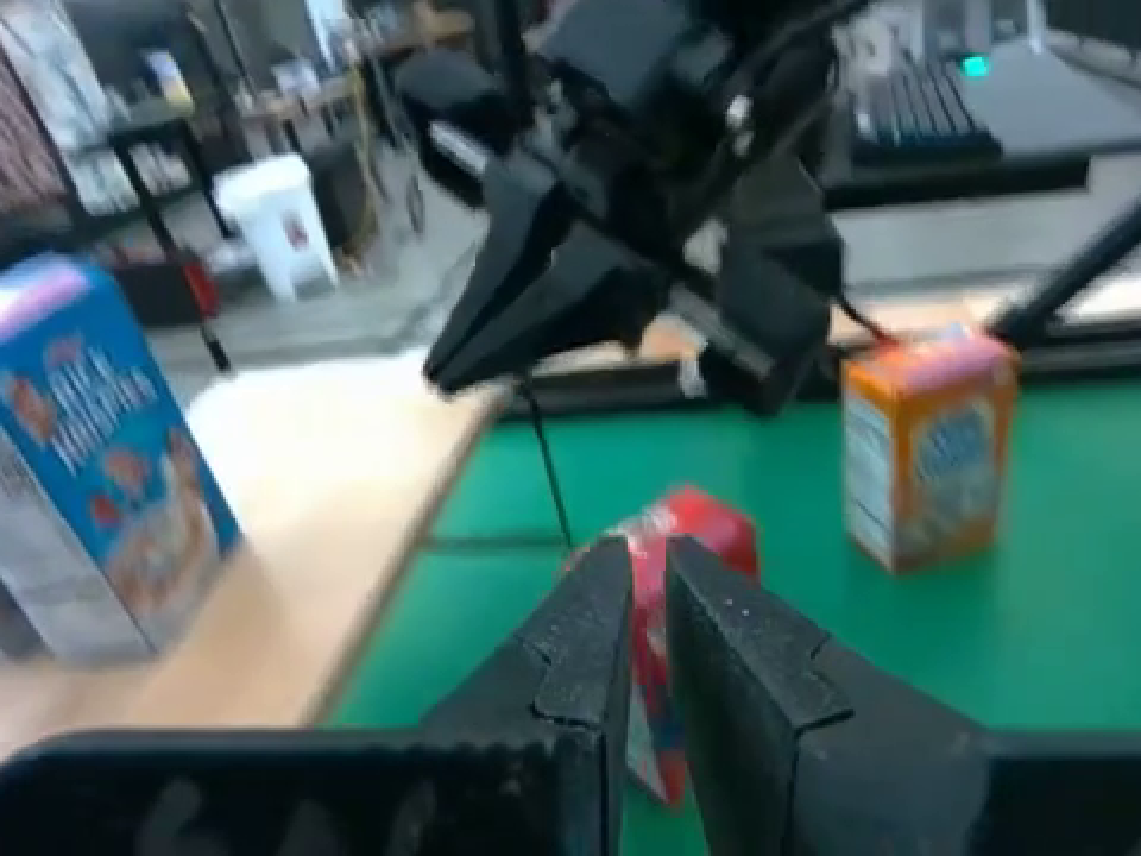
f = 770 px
The distance from the orange box at pixel column 933, row 388 to the blue cereal box at pixel column 24, row 403 is 381 mm.
In the comparison between the orange box at pixel column 933, row 388 and the blue cereal box at pixel column 24, row 403, the closer to the camera is the blue cereal box.
The true width of the orange box at pixel column 933, row 388 is 84 mm.
In the real world, the longest dimension of the orange box at pixel column 933, row 388 is about 130 mm.
